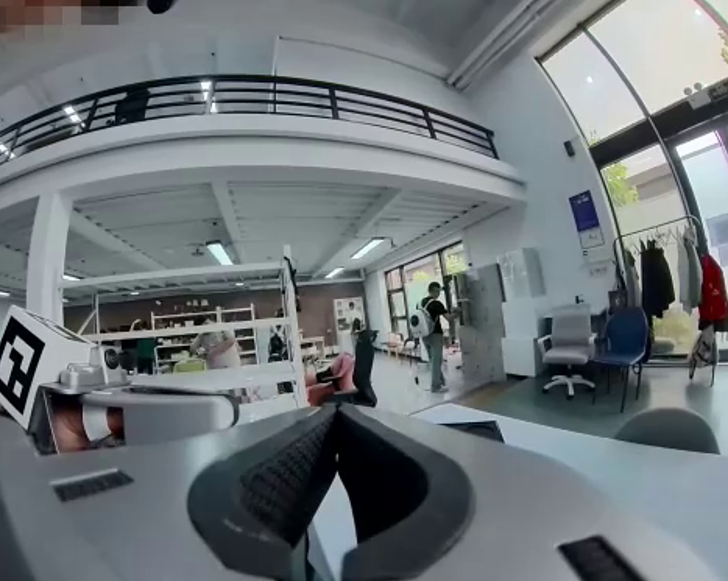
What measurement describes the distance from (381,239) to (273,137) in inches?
101.64

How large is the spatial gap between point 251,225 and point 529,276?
13.060ft

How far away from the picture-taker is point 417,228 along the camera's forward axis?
4.605 metres

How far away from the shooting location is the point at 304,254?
14.287ft

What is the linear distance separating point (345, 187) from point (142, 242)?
3287 millimetres

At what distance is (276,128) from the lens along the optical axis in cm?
160.1

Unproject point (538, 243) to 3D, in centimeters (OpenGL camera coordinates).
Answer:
(252.5, 66.2, -300.8)

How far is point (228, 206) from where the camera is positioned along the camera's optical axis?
232.8 centimetres

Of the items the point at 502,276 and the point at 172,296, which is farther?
the point at 172,296

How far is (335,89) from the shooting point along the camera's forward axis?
89.14 inches

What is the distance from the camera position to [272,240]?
3910mm

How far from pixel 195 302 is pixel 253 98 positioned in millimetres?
4326

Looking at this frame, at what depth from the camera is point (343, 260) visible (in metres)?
4.588

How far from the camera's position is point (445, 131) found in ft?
9.748

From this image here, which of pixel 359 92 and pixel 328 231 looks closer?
pixel 359 92

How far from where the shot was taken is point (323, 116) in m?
2.194

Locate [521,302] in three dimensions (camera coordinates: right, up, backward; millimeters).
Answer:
(2138, -167, -2933)

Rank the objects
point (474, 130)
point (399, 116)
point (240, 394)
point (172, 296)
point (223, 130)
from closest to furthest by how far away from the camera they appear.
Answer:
point (223, 130)
point (240, 394)
point (399, 116)
point (474, 130)
point (172, 296)

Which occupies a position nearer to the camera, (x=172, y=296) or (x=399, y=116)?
(x=399, y=116)

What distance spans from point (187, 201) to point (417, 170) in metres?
2.576

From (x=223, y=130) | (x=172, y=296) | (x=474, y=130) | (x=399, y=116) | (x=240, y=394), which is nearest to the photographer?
(x=223, y=130)

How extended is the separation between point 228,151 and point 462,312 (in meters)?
3.973

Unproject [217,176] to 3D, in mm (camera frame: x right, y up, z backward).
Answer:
(-1166, 932, -1572)
